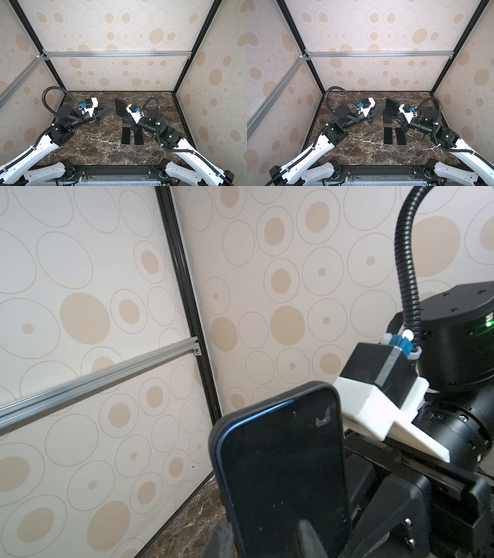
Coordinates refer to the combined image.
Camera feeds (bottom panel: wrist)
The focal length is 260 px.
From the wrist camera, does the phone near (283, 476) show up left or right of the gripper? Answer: right
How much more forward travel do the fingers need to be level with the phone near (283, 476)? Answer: approx. 3.8 cm
